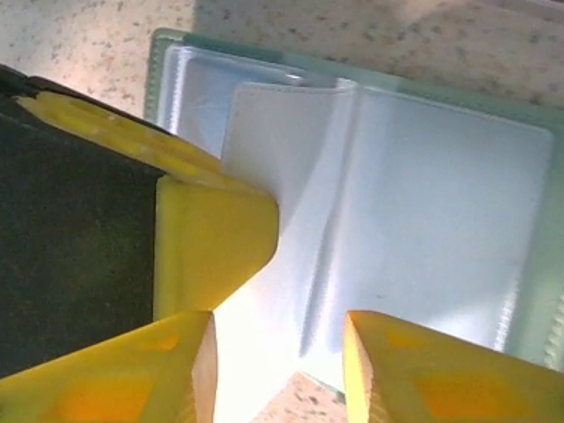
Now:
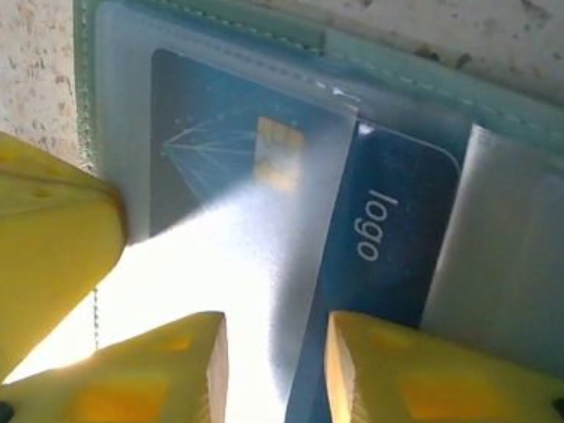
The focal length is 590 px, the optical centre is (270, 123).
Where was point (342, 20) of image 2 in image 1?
[294, 47]
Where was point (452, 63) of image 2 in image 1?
[339, 61]
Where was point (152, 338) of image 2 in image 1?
on the gripper
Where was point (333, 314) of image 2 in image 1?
on the gripper
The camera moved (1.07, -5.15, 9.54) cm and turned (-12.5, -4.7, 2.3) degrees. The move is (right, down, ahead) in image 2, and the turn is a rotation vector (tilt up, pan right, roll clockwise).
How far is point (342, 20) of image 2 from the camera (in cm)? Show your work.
Match in image 1: (294, 47)
Lens distortion: small
Without the rotation = (294, 47) rotated by (12.5, 4.7, -2.3) degrees = (340, -93)
Disparity in y = -93 - 20 = -113 px
Pixels from centre = -93 - 123 = -216 px
Depth = (focal length * move down - pixels from centre * move ahead) / disparity = (590 * (-5.15) - (-216) * 9.54) / (-113) = (-3038.5 - (-2060.64)) / (-113) = -977.86 / (-113) = 8.7 cm
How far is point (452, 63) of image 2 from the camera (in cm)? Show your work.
Match in image 1: (339, 61)
Lens distortion: small
Without the rotation = (339, 61) rotated by (12.5, 4.7, -2.3) degrees = (388, -80)
Disparity in y = -80 - 63 = -143 px
Pixels from centre = -80 - 123 = -203 px
Depth = (focal length * move down - pixels from centre * move ahead) / disparity = (590 * (-5.15) - (-203) * 9.54) / (-143) = (-3038.5 - (-1936.62)) / (-143) = -1101.88 / (-143) = 7.7 cm
